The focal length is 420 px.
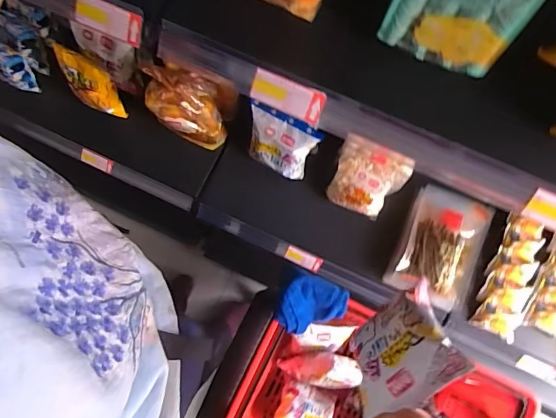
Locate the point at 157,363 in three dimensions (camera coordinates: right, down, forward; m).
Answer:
(-0.117, 0.150, 0.407)

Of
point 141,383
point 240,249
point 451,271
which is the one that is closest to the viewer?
point 141,383

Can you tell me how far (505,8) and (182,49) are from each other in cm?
37.2

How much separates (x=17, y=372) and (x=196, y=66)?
0.42 m

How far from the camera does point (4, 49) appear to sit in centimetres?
95.7

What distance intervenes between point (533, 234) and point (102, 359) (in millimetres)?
1054

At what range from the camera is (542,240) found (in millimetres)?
1044

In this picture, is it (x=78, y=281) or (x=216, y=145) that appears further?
(x=216, y=145)

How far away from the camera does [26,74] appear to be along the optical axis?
3.368 ft

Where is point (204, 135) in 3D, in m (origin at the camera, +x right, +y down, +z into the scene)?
(-0.180, -0.180, 1.030)

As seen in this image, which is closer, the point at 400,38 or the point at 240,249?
the point at 400,38

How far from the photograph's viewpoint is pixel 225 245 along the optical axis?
1403mm

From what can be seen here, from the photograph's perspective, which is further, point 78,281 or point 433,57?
point 433,57

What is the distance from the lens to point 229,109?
1072 mm

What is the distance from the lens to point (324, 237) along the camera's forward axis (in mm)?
1046

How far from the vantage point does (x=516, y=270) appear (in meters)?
1.02

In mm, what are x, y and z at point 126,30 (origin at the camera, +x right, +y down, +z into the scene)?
(-195, -229, 540)

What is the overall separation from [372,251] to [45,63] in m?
0.95

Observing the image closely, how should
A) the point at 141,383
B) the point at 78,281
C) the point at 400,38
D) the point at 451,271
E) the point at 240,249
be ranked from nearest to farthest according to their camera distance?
the point at 78,281 → the point at 141,383 → the point at 400,38 → the point at 451,271 → the point at 240,249

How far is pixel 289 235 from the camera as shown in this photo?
3.464 ft

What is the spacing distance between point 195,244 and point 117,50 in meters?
0.66

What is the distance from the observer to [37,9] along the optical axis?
0.99m

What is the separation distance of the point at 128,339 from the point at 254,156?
0.72 m
